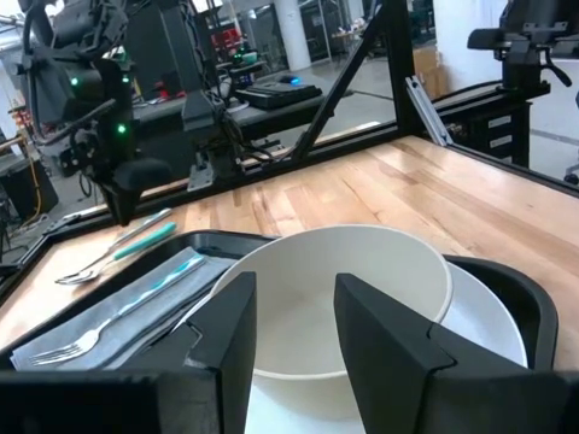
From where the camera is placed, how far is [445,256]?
0.358 metres

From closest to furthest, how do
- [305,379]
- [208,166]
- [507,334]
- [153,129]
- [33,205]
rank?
[305,379] → [507,334] → [208,166] → [153,129] → [33,205]

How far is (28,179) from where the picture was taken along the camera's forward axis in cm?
342.8

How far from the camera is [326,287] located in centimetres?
34.3

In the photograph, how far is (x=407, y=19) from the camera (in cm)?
71.0

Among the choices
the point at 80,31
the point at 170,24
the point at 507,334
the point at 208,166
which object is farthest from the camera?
the point at 208,166

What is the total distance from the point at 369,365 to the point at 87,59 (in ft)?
1.491

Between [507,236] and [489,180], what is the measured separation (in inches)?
5.53

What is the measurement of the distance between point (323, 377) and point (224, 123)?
57.6cm

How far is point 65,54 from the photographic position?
1.275 ft

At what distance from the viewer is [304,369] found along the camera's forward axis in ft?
0.968

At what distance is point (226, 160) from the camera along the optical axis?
728 millimetres

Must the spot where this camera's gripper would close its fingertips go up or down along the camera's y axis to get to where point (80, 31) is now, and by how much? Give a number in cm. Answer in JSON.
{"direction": "up", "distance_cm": 23.1}

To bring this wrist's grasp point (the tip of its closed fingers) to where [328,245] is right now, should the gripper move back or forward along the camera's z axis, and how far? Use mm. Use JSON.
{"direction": "forward", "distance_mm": 228}

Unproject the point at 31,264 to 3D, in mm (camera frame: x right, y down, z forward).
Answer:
(-442, 82, 633)

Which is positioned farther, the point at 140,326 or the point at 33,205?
the point at 33,205

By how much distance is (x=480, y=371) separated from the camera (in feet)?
0.194

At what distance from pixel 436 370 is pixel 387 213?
17.75 inches

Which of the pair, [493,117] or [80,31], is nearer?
[80,31]

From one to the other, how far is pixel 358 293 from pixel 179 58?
0.661 metres

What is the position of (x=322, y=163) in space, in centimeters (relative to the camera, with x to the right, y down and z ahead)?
(6.0, -10.0, 74.2)

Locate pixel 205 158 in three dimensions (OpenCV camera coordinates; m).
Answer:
(-0.164, -0.114, 0.753)

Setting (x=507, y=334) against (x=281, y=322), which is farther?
(x=281, y=322)

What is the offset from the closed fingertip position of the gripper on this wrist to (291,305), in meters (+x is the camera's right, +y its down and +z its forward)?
(-0.001, 0.057, 0.230)

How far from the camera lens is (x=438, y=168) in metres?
0.590

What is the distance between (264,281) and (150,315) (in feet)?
0.502

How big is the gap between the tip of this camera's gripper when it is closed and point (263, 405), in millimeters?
197
